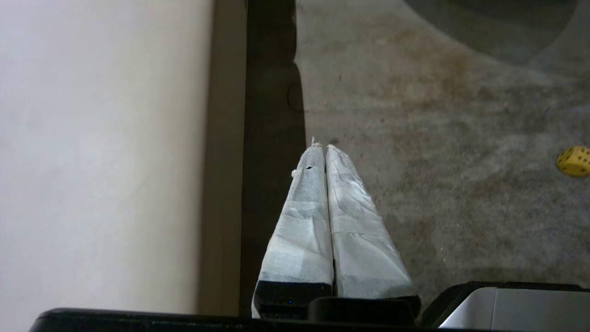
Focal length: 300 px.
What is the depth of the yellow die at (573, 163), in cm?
70.3
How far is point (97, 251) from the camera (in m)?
0.242
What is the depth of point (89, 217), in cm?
25.1
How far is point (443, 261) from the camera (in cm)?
63.7
